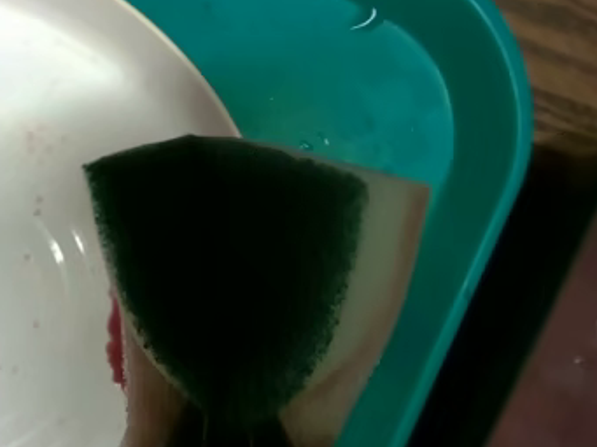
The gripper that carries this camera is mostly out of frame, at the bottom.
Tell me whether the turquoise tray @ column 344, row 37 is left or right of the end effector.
Right for the turquoise tray @ column 344, row 37.
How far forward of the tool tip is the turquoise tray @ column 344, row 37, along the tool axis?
9.4 cm.
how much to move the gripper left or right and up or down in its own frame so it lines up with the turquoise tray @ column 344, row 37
Shift 3.3 cm right and 5.2 cm up.
